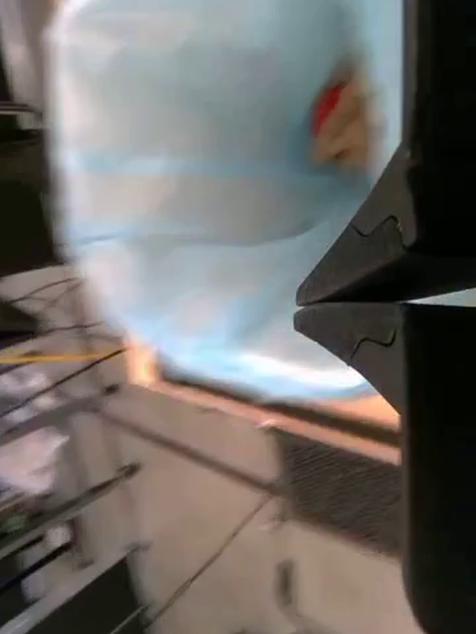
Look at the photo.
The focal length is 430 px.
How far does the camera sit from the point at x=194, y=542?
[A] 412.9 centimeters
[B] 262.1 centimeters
[B] 262.1 centimeters

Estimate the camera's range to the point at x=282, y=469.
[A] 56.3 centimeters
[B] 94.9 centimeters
[B] 94.9 centimeters

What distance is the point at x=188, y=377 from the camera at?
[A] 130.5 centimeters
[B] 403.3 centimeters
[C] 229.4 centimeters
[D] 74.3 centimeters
[D] 74.3 centimeters

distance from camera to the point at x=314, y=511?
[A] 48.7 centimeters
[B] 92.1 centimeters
[B] 92.1 centimeters

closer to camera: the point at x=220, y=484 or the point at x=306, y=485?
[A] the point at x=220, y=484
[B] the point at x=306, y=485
[B] the point at x=306, y=485

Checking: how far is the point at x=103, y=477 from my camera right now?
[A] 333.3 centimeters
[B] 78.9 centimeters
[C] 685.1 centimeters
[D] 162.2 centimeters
[A] 333.3 centimeters

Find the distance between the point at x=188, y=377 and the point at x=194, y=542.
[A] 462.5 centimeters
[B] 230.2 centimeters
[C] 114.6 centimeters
[B] 230.2 centimeters

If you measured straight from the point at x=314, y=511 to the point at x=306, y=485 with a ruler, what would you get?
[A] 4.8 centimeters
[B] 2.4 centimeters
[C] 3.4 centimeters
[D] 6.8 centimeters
[D] 6.8 centimeters

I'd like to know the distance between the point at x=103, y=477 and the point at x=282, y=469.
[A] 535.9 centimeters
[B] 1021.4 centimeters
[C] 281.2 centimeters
[C] 281.2 centimeters

